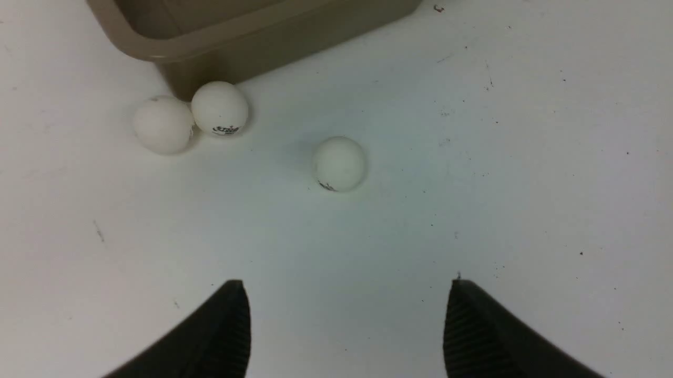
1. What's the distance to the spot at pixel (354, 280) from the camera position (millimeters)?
322 millimeters
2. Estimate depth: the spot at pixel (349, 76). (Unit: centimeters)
40.6 centimeters
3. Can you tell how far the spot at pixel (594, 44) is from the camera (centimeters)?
48.4 centimeters
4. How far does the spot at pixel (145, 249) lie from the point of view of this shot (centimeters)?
30.8 centimeters
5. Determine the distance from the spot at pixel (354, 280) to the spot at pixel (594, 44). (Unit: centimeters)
36.4 centimeters
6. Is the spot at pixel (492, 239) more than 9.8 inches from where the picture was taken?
yes
